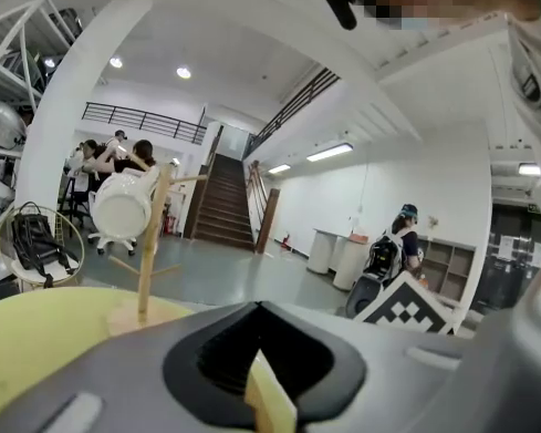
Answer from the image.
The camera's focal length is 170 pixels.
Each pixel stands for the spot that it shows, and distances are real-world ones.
Prompt: Kindly provide the distance between pixel (x=160, y=134) and pixel (x=305, y=214).
Response: ~6.0 m

Prompt: Answer this for the image: pixel (x=235, y=134) closer to the camera than pixel (x=305, y=214)? (yes/no)
Response: no

Prompt: Could you figure out which of pixel (x=175, y=214) and pixel (x=316, y=176) is farther away?
Response: pixel (x=316, y=176)

Prompt: please estimate depth for pixel (x=304, y=213)
Response: ~4.2 m

Prompt: Checking: how far is pixel (x=133, y=96) from my camera right now?
Response: ~4.6 m

Prompt: What's the camera's distance to pixel (x=160, y=134)?
Response: ~5.2 m

